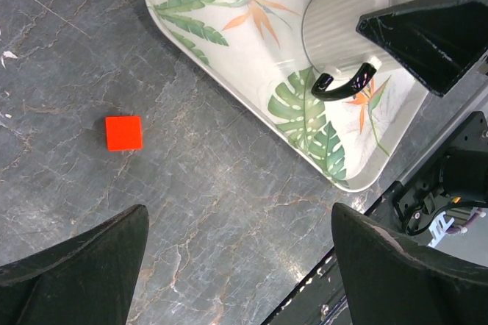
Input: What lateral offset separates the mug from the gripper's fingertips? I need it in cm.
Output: Right 9.3 centimeters
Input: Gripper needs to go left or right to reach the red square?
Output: Left
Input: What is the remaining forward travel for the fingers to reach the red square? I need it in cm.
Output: Roughly 9.3 centimeters
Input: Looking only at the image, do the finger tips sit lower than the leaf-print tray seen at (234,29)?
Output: Yes
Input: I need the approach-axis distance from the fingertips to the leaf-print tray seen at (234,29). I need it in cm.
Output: Roughly 19.4 centimeters
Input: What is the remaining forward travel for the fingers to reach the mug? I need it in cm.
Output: Roughly 16.6 centimeters
